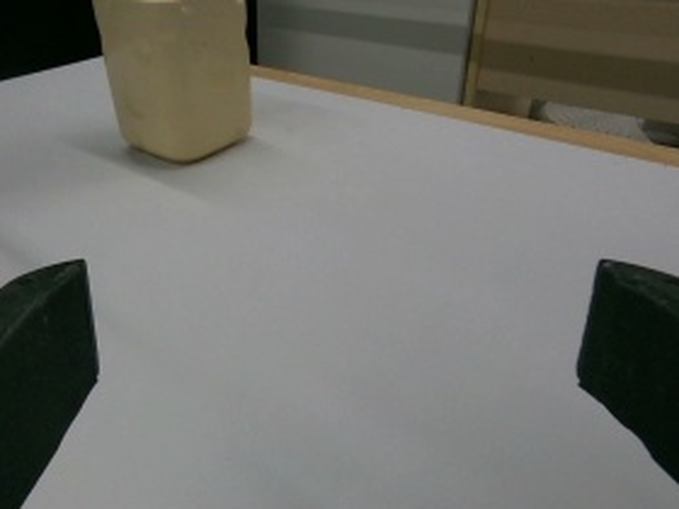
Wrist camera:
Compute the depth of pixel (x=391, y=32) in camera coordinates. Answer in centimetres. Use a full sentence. The z-distance from the camera to pixel (x=391, y=32) is 155.1 cm.
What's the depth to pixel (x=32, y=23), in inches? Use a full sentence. Pixel (x=32, y=23) appears at a camera distance of 34.2 in.
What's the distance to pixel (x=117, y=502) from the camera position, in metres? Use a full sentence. Seen from the camera, pixel (x=117, y=502) lies at a depth of 0.156 m.
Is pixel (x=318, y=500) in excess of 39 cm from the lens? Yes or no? no
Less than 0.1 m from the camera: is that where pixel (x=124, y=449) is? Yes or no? no
